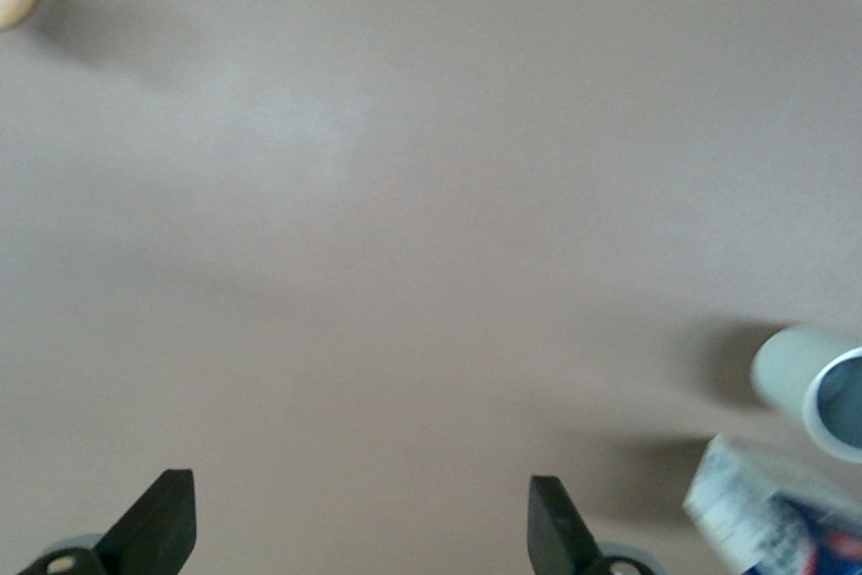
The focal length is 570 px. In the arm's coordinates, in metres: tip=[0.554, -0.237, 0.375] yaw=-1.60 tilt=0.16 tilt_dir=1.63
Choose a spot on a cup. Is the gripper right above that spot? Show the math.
Cup: pixel (805, 369)
Spot straight below the gripper: (450, 315)
Offset right in the picture ≈ 0.271 m
Offset up in the picture ≈ -0.027 m
Picture right, in the arm's axes = (cos(yaw), sin(yaw)) = (cos(-1.60), sin(-1.60)) = (-0.029, -1.000)
Picture up, in the arm's axes = (-sin(yaw), cos(yaw)) = (1.000, -0.029)
Move = offset right * picture right + offset up * picture up = 0.271 * (-0.029, -1.000) + (-0.027) * (1.000, -0.029) = (-0.035, -0.270) m
Target = tip + move = (0.554, -0.237) + (-0.035, -0.270) = (0.519, -0.507) m
Distance to move = sqrt((-0.035)^2 + (-0.270)^2) = 0.272 m
Lined up (within 0.02 m)? 0.272 >= 0.02, so no
